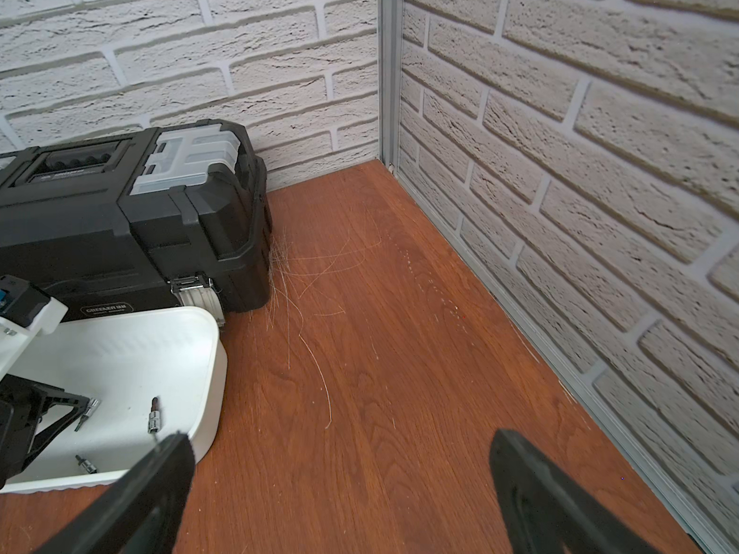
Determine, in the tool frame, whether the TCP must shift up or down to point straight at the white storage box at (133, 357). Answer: down
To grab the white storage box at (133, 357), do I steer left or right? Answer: left
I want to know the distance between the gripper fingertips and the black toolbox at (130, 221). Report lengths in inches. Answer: 12.7 in
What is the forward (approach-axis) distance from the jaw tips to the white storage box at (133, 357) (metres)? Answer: 0.248 m
